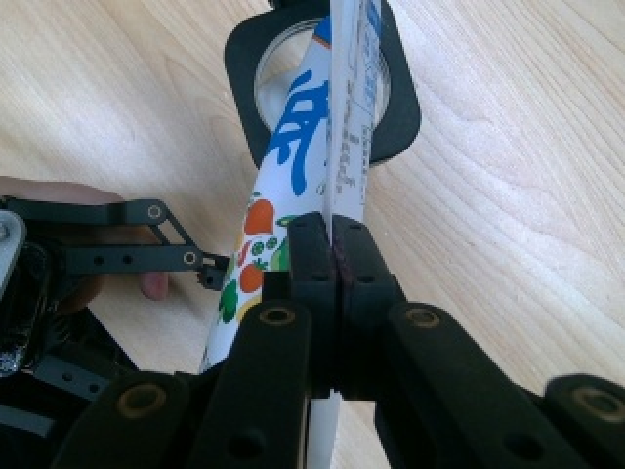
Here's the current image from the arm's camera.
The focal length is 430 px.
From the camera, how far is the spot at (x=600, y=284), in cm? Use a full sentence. In camera coordinates, the spot at (x=600, y=284) has a depth of 26.8 centimetres.
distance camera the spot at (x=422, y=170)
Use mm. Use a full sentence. The range from the camera to the spot at (x=422, y=170) is 262 millimetres.
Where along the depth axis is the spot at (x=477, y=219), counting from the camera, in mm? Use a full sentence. The estimated depth of the spot at (x=477, y=219) from the camera is 264 millimetres.
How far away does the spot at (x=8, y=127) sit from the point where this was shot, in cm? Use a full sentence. In camera coordinates, the spot at (x=8, y=127) has a depth of 25.6 centimetres.
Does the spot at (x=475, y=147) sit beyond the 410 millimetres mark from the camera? Nope
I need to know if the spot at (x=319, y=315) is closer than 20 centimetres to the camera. Yep
